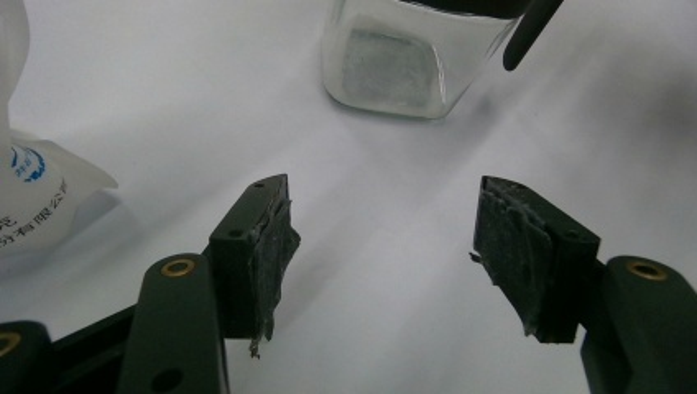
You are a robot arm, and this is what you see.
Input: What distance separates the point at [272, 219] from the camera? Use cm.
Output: About 8.0cm from the camera.
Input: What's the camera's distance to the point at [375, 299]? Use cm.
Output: 14.4cm, roughly.
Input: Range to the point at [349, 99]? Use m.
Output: Around 0.188m.
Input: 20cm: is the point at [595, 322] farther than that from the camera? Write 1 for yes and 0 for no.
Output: 0
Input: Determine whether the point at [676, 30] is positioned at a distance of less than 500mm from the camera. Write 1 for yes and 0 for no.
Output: 1
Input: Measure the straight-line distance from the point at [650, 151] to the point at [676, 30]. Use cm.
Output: Straight line: 16.9cm.
